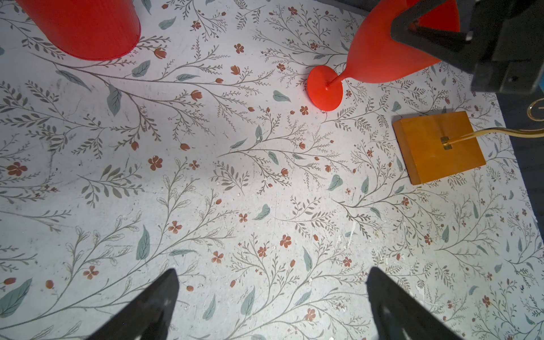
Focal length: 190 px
Aligning the claw with the red pencil cup located at [93, 29] in the gripper's frame takes 0.195 metres left and 0.124 metres up.
In the pointing direction, the distance still to close between the jaws and the red pencil cup located at [93, 29] is 0.195 metres.
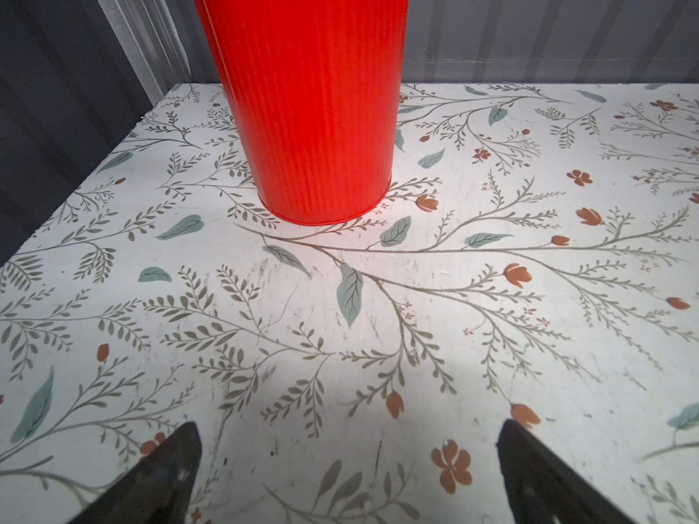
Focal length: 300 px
Aligning the claw with the red pencil cup in the gripper's frame takes 0.016 metres left and 0.105 metres up.
In the pointing direction, the distance still to close between the jaws and the red pencil cup is 0.095 metres.
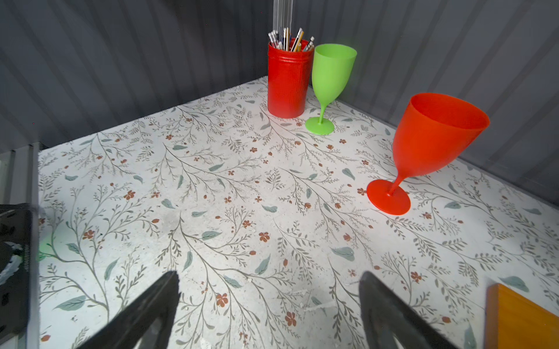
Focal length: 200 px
Aligning the claw with the red plastic goblet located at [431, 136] in the gripper's frame takes 0.197 metres right and 0.016 metres up.
In the pointing direction, the distance still to close between the jaws and the tabletop covering is 0.248 metres.
